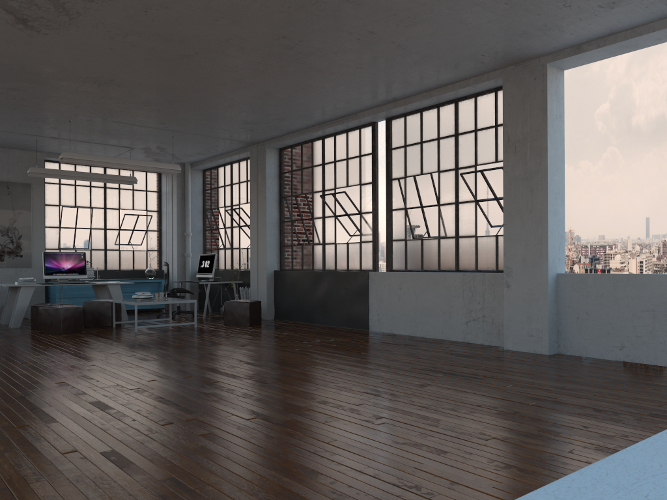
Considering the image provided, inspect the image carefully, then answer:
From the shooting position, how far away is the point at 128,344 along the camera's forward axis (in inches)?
289

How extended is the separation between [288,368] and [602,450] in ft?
10.2

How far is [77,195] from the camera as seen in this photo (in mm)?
12162

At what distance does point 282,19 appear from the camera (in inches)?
210

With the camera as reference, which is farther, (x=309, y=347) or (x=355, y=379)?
(x=309, y=347)

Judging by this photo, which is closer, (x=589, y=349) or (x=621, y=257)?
(x=589, y=349)

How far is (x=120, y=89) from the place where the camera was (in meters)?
7.41

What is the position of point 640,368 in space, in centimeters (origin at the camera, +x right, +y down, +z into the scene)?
(288, 96, 541)

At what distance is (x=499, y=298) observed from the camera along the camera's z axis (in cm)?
696

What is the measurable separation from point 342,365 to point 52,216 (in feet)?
28.6

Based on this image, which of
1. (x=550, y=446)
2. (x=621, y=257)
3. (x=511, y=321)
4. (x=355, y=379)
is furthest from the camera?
(x=621, y=257)

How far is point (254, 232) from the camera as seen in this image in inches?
428

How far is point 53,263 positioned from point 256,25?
660 cm

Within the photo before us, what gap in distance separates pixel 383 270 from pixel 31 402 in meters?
38.7

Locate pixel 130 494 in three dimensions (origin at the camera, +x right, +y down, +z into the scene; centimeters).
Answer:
(-88, 99, 249)

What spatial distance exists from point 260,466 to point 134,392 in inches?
82.0

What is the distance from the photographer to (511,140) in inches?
260

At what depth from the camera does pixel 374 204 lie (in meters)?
8.78

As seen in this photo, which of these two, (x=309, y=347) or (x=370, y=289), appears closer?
(x=309, y=347)

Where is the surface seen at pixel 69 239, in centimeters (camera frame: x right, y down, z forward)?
(-555, -56, 1213)

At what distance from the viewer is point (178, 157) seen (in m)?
12.0

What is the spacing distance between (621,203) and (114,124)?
30410 millimetres

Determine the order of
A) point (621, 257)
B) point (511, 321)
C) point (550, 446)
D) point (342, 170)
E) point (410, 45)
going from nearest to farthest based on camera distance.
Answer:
point (550, 446)
point (410, 45)
point (511, 321)
point (342, 170)
point (621, 257)
